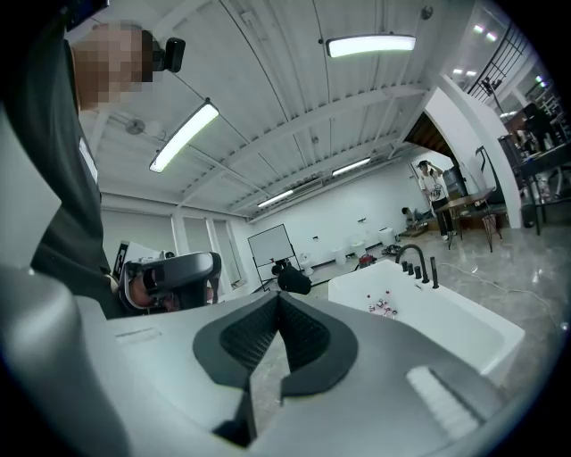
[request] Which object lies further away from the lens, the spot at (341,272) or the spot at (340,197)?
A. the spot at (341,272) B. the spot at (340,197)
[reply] B
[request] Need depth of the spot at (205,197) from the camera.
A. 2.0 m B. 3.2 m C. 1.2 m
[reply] B
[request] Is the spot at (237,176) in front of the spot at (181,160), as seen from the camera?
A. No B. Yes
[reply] A
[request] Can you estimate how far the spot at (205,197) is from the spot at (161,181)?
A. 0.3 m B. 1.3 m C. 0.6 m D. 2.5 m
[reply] B
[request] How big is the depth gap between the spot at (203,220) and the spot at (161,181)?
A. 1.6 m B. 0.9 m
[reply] A
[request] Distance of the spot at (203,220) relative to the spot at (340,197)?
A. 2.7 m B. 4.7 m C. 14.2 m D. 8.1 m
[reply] B
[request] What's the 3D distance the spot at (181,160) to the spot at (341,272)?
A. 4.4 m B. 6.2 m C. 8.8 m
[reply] A
